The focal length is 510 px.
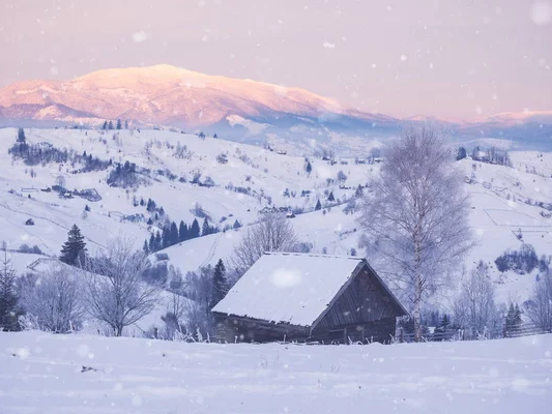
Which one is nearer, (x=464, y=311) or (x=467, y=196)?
(x=467, y=196)

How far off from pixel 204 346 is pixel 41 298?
30.7 m

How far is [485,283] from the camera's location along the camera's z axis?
67.0 metres

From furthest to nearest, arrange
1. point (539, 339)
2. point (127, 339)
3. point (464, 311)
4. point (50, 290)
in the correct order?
point (464, 311)
point (50, 290)
point (539, 339)
point (127, 339)

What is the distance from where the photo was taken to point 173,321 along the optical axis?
6104cm

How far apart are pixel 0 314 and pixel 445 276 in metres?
26.0

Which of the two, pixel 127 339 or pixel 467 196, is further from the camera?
pixel 467 196

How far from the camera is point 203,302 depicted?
74081 millimetres

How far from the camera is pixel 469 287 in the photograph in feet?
224

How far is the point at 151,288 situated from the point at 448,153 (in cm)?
2105

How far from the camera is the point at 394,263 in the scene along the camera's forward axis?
2470cm

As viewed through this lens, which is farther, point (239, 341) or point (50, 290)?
point (50, 290)

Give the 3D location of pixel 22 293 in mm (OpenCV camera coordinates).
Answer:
(-22043, 7515, 43397)

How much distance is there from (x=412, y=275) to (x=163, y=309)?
4989 cm

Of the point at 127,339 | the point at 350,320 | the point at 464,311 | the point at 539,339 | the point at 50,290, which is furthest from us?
the point at 464,311

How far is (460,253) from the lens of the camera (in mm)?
23851

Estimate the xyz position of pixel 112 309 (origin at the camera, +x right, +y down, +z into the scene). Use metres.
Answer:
(-10.08, 6.35, 30.90)

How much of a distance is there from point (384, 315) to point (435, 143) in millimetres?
8718

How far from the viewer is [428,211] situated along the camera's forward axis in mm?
24067

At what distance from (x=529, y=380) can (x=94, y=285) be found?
28.5m

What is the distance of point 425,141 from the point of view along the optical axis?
80.4 ft

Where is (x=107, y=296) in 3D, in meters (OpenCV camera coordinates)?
(-10.50, 5.57, 31.20)

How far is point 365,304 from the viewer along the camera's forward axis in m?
23.9
